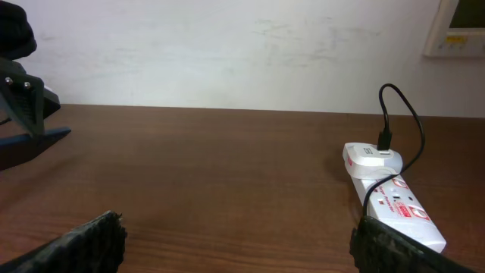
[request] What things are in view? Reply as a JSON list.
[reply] ["brown table", "white power strip", "black cable", "white wall", "black gripper jaws", "black robotic device"]
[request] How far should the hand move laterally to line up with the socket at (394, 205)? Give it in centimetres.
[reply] right: 18.8 cm
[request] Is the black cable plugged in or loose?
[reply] The black cable is plugged into the white device on the power strip.
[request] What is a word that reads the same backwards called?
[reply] A word that reads the same backwards is called a palindrome.
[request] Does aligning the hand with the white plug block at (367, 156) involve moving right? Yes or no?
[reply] yes
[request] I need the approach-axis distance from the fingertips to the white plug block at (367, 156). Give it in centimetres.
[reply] 22.5 cm
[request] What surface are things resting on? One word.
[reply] Table
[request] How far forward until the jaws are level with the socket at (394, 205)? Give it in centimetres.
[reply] 16.7 cm
